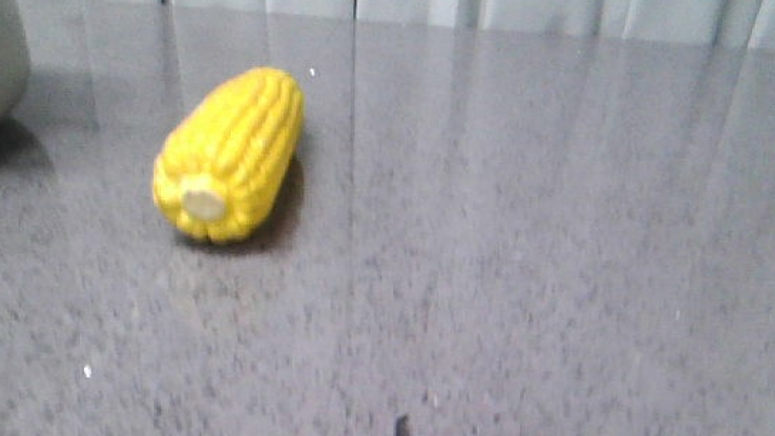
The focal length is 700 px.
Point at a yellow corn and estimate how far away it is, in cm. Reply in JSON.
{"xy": [221, 164], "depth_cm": 28.2}
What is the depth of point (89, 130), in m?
0.414
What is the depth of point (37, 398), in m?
0.219
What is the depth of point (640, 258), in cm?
31.7
